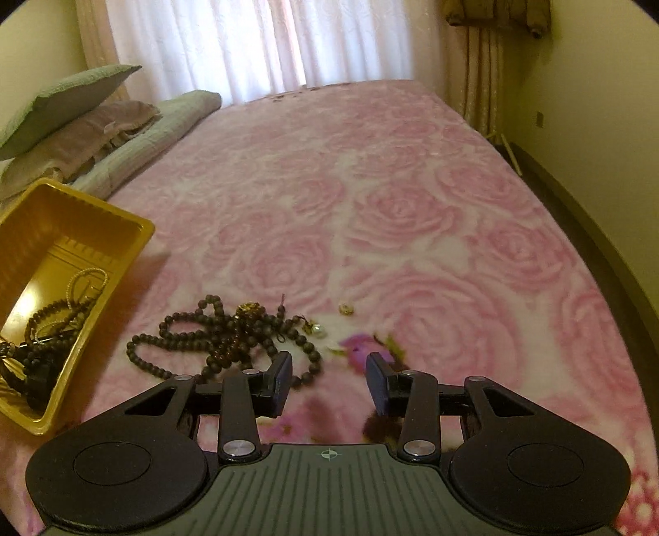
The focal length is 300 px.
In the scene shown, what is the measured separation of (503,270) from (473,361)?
95mm

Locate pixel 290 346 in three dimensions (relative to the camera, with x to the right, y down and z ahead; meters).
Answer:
(-0.026, 0.045, 0.219)

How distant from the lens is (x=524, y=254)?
0.779 ft

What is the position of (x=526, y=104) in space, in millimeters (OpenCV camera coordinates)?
(1247, -1121, 1378)

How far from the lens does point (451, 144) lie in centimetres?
44.4

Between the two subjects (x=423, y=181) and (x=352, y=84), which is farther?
(x=352, y=84)

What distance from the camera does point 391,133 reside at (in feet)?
1.73

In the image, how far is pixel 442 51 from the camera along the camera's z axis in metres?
1.31

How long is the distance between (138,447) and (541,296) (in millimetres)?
262

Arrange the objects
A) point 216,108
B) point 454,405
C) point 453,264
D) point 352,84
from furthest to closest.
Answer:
point 216,108 > point 352,84 > point 453,264 > point 454,405

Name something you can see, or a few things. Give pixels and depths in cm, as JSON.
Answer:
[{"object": "pink rose-patterned bedspread", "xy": [412, 215], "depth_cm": 31.0}, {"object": "gold ornament", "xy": [249, 307], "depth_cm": 24.2}, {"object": "small charm", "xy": [315, 328], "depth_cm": 22.2}]

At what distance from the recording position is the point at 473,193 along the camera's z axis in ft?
1.05

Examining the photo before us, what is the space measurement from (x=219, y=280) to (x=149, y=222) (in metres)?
0.13

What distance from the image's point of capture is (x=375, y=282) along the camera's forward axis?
0.25 m

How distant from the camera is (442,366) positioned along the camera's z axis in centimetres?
18.3

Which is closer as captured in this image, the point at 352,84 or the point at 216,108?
the point at 352,84

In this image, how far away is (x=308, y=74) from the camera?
59.23 inches

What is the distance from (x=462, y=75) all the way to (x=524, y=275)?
183.1cm
